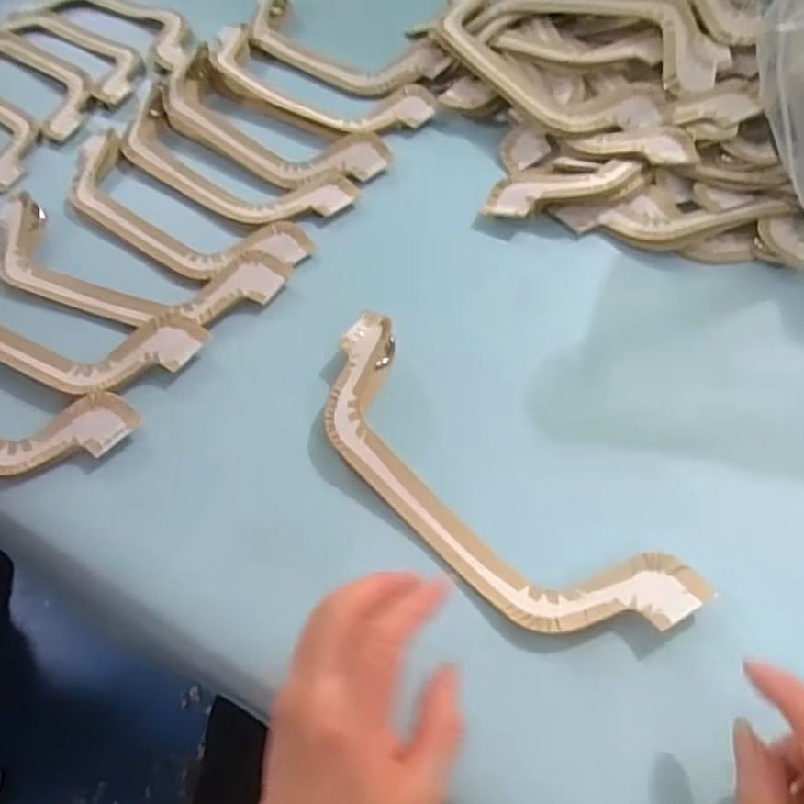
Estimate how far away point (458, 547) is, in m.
0.36
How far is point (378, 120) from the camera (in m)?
0.60
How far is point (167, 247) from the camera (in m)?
0.53
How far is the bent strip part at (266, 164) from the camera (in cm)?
57.9
